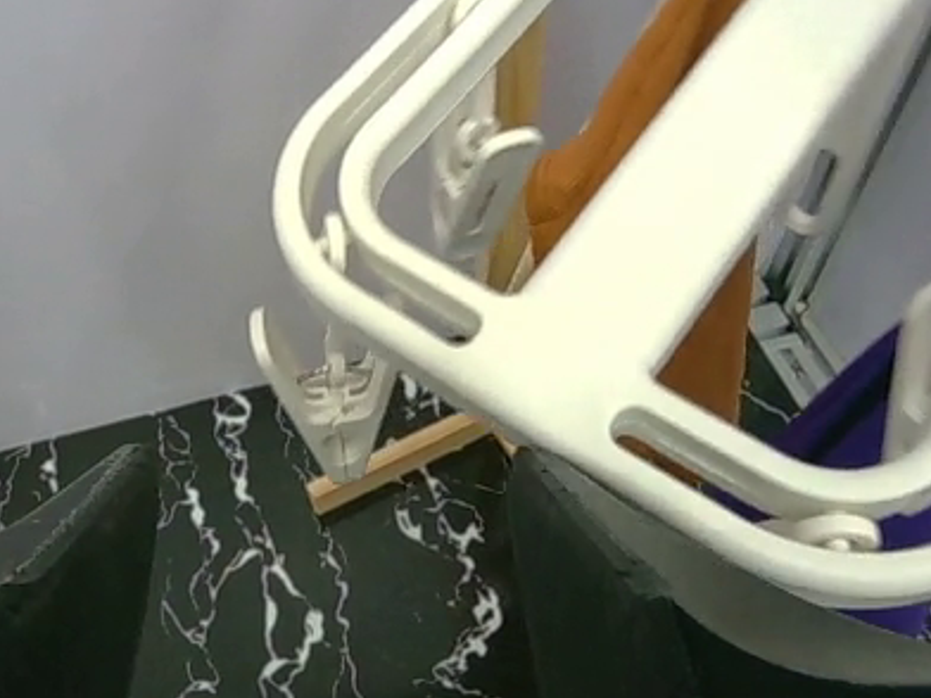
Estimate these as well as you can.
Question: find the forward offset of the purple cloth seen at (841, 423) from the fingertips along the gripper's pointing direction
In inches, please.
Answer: around 3.3 in

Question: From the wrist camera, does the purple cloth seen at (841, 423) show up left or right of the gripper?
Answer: right

